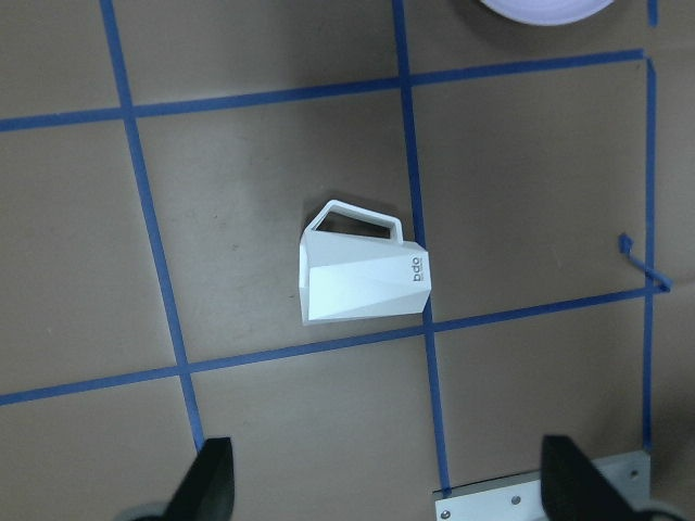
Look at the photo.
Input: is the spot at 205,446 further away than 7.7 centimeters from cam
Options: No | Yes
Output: Yes
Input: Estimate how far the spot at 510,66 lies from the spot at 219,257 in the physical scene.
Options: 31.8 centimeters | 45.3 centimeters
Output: 31.8 centimeters
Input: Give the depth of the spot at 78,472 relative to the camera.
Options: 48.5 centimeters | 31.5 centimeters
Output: 48.5 centimeters
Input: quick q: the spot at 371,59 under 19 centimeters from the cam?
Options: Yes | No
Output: No
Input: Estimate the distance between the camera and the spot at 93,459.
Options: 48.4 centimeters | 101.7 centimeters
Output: 48.4 centimeters
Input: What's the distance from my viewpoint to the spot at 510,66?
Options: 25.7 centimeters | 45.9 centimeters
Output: 45.9 centimeters
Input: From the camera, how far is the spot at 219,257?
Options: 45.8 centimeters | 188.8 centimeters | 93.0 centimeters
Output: 45.8 centimeters
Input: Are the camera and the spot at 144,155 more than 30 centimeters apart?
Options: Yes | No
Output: Yes
